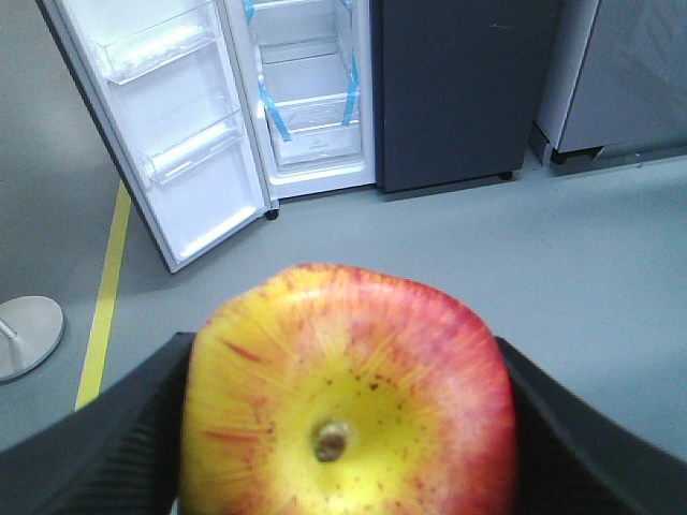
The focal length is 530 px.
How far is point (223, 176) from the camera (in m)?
1.50
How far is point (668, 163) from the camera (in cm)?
176.6
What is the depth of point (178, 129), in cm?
130.1
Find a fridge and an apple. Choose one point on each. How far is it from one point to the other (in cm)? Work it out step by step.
Fridge: at (230, 106), depth ≈ 137.1 cm
Apple: at (349, 388), depth ≈ 9.4 cm
Difference across the image ≈ 47.4 cm
Depth difference = 137.1 − 9.4 = 127.7 cm
Total distance = √(difference across the image² + depth difference²) = √(47.4² + 127.7²) = 136.2 cm
